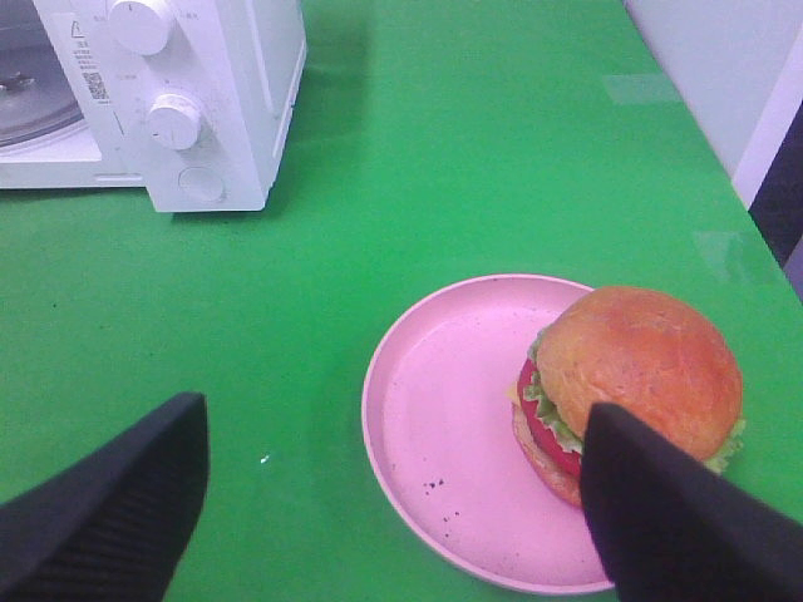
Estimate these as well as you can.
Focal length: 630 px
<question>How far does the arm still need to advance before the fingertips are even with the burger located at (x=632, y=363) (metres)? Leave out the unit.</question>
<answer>0.176</answer>
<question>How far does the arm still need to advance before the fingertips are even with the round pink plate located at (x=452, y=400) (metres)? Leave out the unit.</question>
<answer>0.250</answer>
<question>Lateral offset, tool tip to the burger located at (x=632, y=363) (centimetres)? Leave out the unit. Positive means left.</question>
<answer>-11.9</answer>
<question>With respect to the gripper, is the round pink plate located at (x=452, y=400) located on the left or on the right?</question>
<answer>right</answer>
